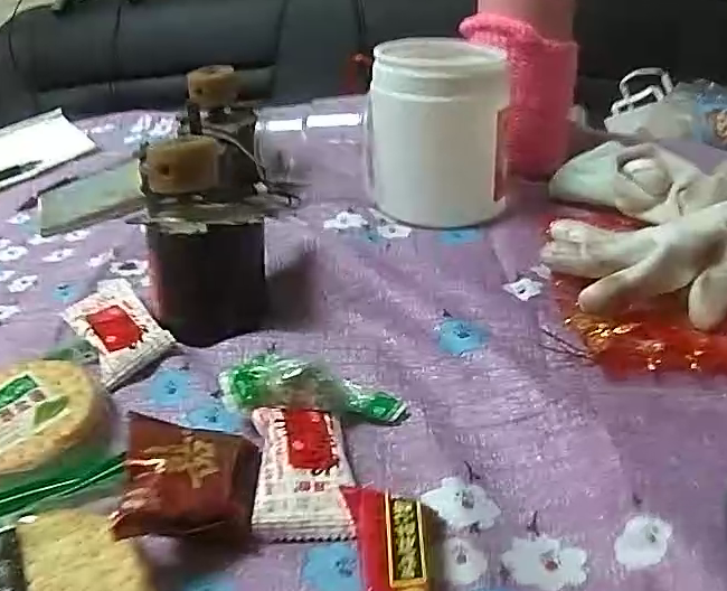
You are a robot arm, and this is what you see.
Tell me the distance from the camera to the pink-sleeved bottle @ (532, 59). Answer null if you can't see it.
roughly 44.2 centimetres
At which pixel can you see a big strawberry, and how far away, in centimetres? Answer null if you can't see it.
null
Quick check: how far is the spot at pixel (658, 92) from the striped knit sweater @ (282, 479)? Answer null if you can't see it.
null
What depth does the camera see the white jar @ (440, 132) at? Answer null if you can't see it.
roughly 39.4 centimetres
